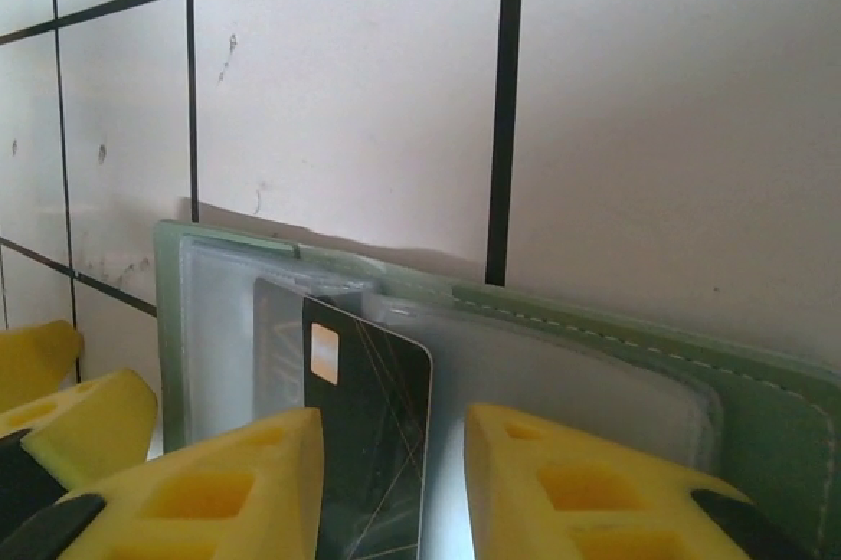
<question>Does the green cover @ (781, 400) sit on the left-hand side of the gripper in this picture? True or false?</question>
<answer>False.</answer>
